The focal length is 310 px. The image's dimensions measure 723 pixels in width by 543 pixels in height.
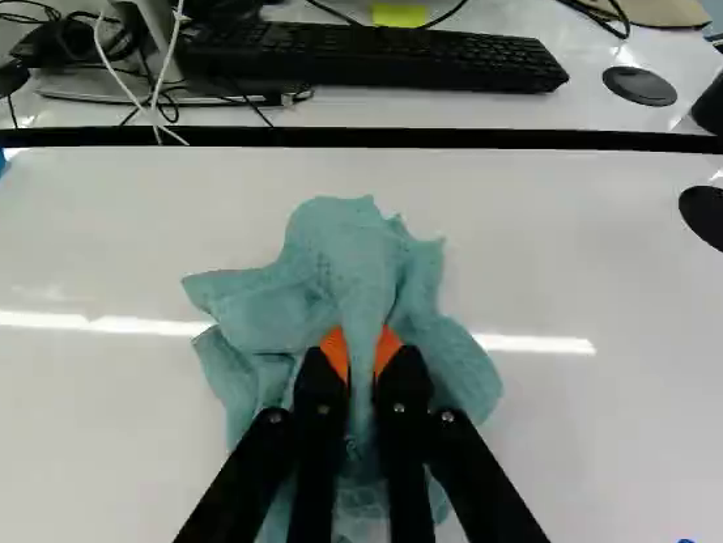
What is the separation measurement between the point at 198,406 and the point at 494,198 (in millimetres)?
293

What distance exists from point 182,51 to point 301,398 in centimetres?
41.4

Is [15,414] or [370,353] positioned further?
[15,414]

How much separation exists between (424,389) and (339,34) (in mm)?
438

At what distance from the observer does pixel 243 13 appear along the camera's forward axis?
0.46m

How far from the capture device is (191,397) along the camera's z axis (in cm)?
19.6

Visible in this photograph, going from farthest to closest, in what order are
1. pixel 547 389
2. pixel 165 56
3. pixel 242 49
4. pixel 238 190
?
pixel 242 49 → pixel 165 56 → pixel 238 190 → pixel 547 389

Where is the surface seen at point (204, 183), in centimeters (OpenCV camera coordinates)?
(-15.1, -8.4, 30.1)

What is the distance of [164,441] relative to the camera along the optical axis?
182 mm

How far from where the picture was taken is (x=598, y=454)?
0.18 meters

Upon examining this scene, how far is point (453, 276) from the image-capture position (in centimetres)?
24.8

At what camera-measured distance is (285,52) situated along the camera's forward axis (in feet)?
1.19

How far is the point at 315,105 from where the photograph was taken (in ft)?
1.20

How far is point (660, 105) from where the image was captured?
37.2cm

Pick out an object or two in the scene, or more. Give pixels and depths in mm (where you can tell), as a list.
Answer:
- towel (340, 264)
- keyboard (373, 56): 363 mm

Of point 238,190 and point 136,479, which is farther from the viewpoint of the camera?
point 238,190

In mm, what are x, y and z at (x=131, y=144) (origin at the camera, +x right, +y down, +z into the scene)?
(-255, -140, 346)
